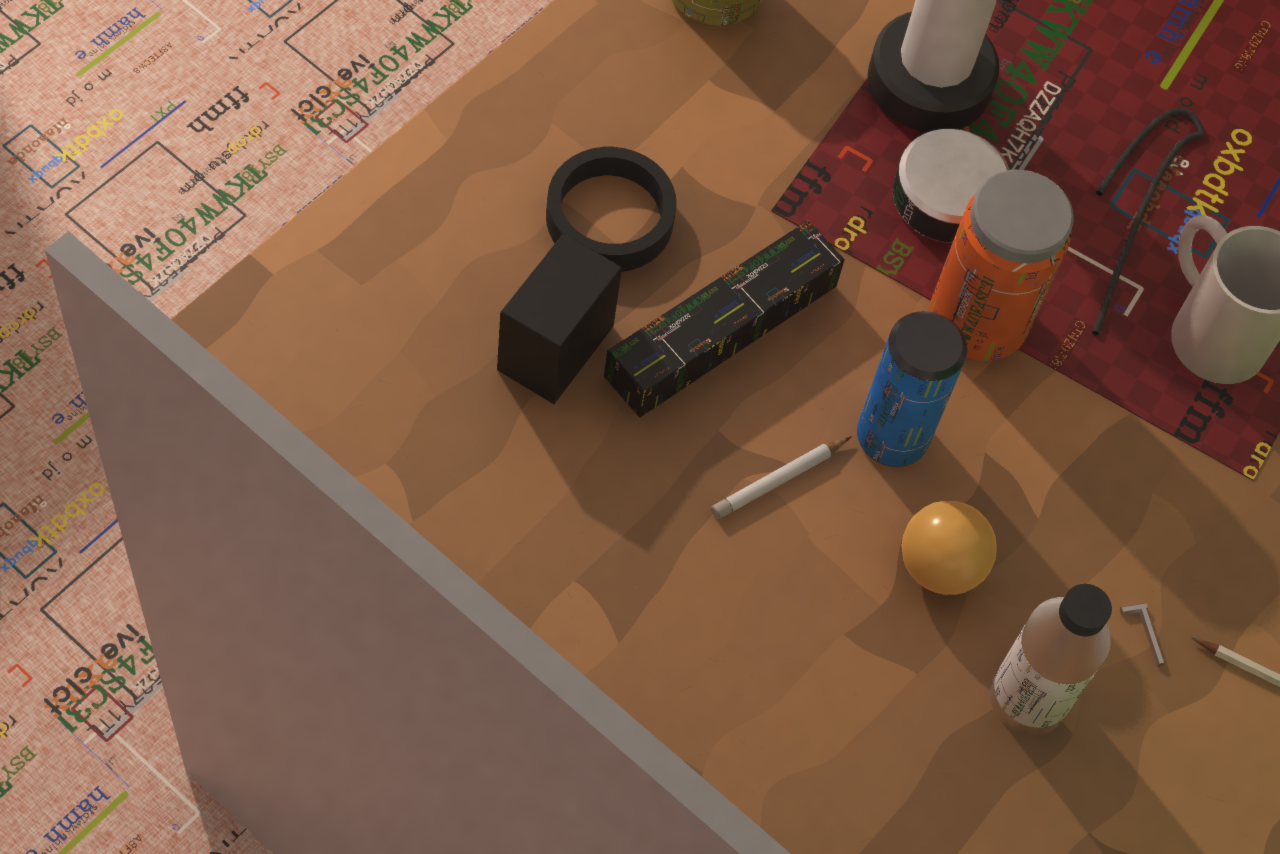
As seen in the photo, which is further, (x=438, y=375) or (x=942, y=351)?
(x=438, y=375)

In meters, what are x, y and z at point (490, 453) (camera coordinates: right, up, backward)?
(-0.105, -0.019, -1.598)

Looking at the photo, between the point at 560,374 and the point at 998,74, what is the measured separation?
1.430 feet

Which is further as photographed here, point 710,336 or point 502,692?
point 710,336

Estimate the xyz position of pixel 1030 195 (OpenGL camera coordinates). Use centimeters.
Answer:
(26.7, 15.8, -155.8)

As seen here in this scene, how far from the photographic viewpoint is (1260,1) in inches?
72.73

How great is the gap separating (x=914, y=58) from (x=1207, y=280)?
0.930ft

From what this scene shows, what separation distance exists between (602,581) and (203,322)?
34.5 centimetres

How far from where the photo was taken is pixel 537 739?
4.674 ft

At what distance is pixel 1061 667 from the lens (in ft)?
4.707

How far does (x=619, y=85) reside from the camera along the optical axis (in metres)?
1.756

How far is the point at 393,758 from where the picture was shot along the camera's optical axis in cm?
170.4

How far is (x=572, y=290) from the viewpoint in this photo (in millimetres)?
1569

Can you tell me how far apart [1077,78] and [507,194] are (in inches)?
18.26

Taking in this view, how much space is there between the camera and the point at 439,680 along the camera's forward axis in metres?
1.486

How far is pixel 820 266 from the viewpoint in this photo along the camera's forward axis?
5.403 feet

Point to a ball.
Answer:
(949, 547)

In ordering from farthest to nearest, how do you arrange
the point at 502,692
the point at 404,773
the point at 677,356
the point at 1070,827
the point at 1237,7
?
1. the point at 1237,7
2. the point at 404,773
3. the point at 677,356
4. the point at 1070,827
5. the point at 502,692
